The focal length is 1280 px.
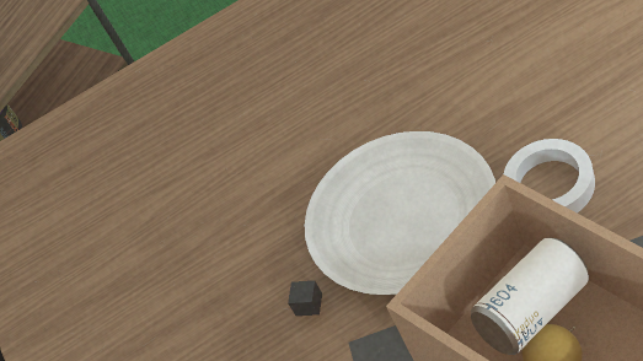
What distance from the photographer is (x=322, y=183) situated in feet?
5.244

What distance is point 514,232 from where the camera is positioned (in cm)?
144.7

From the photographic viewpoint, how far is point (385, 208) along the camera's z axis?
1569 mm

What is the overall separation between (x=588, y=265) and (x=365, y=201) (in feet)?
1.033

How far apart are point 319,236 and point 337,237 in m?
0.022

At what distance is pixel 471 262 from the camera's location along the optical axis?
1406mm

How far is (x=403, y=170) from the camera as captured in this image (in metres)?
1.594

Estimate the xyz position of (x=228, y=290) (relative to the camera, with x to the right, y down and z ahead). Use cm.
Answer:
(-11.4, 13.4, 157.2)

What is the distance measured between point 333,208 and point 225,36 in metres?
0.390

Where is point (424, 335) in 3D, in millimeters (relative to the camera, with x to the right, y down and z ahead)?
(107, 161, 1319)

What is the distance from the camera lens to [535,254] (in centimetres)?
133.3

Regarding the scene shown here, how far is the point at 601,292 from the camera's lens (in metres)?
1.404

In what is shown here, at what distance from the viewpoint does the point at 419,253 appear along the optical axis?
151.2 centimetres

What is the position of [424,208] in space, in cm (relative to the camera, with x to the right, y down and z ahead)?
(12.5, 3.4, 155.1)

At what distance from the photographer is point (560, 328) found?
1.330 m
